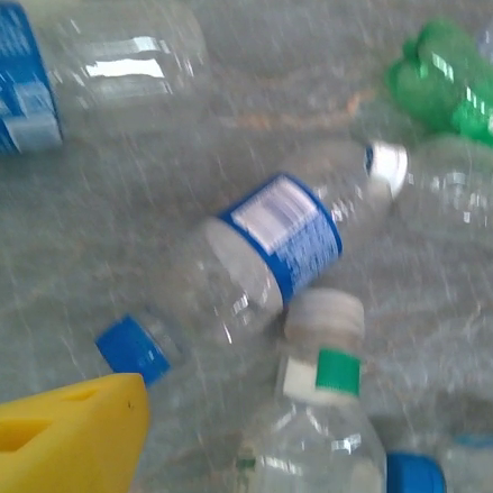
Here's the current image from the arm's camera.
Name the side of the blue label at pixel x=8, y=111 where the blue cap at pixel x=130, y=352 isn't, left or right.
A: right B: left
=> B: left
Filling the blank in 'the blue cap at pixel x=130, y=352 is to the ___ of the blue label at pixel x=8, y=111', which word makes it true, left or right?
A: right B: left
=> A: right
If x were measured leftward from the right edge, which of the green bottle at pixel x=443, y=82 and the image centre would have the higher x, the centre or the object?
A: the object B: the centre
=> B: the centre
Rotate this image 180 degrees: would the blue cap at pixel x=130, y=352 then appear lower than the blue label at pixel x=8, y=111?
A: yes B: no
=> B: no
